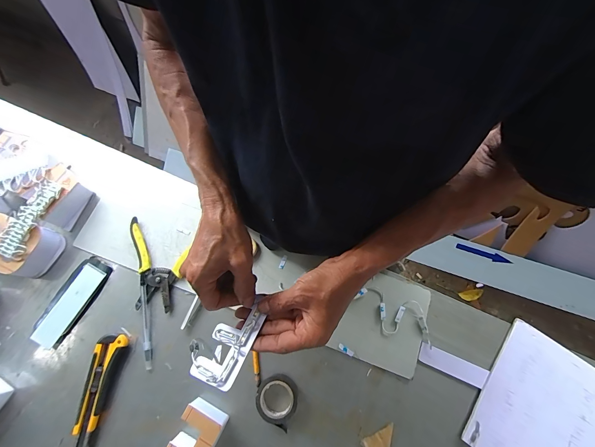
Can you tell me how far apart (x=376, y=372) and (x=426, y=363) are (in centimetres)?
7.6

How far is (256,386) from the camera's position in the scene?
43.7 centimetres

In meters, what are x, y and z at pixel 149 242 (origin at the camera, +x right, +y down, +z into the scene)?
(-0.260, 0.034, 0.511)

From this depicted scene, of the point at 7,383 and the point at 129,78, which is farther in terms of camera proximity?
the point at 129,78

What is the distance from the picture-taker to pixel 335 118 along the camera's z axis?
23.5 centimetres

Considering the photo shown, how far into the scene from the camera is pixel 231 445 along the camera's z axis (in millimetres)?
423

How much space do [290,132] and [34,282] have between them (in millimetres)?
553

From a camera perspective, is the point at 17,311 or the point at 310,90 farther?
the point at 17,311

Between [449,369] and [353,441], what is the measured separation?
179mm

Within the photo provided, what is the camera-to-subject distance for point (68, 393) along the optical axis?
0.442 meters

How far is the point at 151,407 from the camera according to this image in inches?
17.15

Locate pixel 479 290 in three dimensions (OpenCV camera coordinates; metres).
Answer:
(0.762, 0.281, 1.217)

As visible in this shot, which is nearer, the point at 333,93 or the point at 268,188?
the point at 333,93

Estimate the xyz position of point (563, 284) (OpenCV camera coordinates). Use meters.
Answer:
(1.110, 0.256, 1.212)

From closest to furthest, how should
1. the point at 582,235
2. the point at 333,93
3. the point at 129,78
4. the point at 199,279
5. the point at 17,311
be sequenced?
the point at 333,93 < the point at 199,279 < the point at 17,311 < the point at 582,235 < the point at 129,78

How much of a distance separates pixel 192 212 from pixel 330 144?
0.371 metres

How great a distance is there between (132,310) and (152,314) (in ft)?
0.124

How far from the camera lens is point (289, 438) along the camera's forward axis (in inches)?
16.42

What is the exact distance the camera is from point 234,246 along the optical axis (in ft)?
1.022

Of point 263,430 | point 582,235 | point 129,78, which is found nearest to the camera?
point 263,430

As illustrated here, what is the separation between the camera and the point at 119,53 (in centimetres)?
132.2

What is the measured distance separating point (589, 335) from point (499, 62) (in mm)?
1514

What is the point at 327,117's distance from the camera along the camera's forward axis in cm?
23.8
